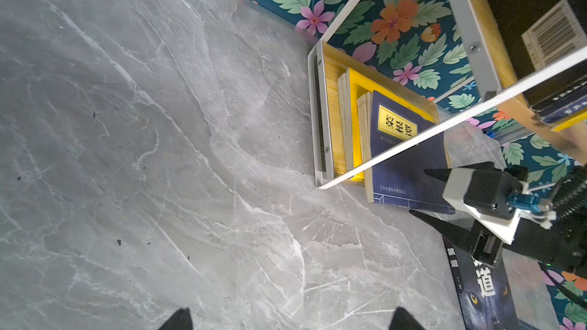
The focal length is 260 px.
Q: In a copy of this image mirrored top-to-bottom, is the navy book at (399,184) to the left or right of the yellow book at (567,121)?
A: left
Q: First claim: the navy book at (399,184) is not nearer the camera than the yellow book at (567,121). Second claim: the yellow book at (567,121) is not nearer the camera than the navy book at (399,184). Which is mistaken, the first claim or the second claim?
A: the second claim
Q: Someone ordered these by distance from the lens, farthest first: the navy book at (399,184), then the yellow book at (567,121). Is that correct or wrong?
A: correct
Q: To reach the navy book at (399,184) from the image centre, should the gripper move towards or away from the image's left edge?
A: away from
Q: Would a small leftward shift of the gripper, as seen by the wrist camera, take it toward or away from the yellow book at (567,121)?
A: away from
Q: Dragging the yellow label at (394,124) to the right in the image: away from the centre or toward the centre?
A: away from the centre
